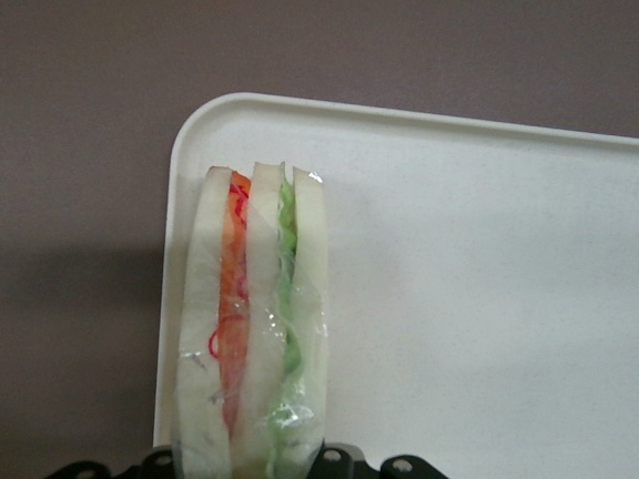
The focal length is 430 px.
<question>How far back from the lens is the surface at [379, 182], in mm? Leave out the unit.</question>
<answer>219</answer>
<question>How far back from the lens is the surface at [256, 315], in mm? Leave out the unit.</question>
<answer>126</answer>
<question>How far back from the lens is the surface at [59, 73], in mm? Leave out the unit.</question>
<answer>207</answer>
